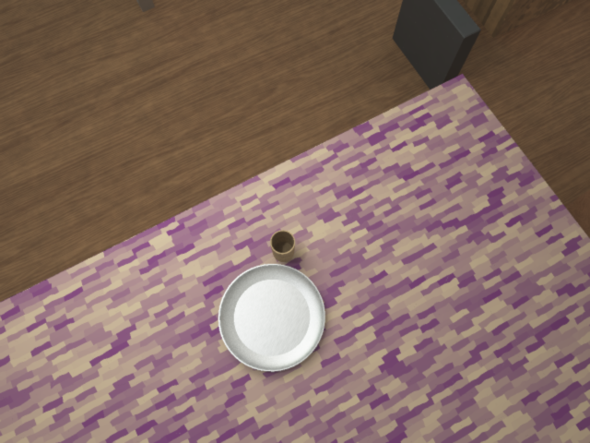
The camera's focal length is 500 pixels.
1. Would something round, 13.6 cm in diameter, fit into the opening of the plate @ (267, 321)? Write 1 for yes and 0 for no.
1
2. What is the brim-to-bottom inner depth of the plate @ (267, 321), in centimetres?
1.6
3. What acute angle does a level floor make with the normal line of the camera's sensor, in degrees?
71
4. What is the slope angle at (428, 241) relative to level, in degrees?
0
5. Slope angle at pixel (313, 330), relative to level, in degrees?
19
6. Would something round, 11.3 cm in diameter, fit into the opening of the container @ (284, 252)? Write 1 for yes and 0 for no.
0
